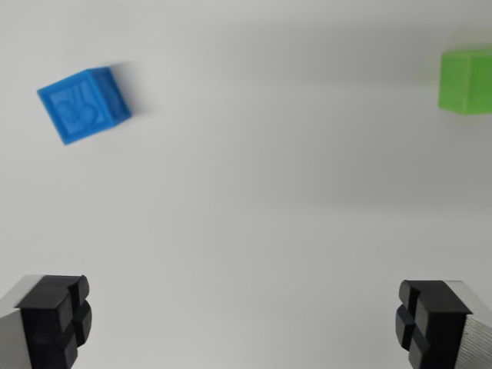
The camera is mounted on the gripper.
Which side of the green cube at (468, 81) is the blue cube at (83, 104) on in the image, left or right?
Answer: Left.
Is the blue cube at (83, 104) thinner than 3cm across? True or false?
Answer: False.
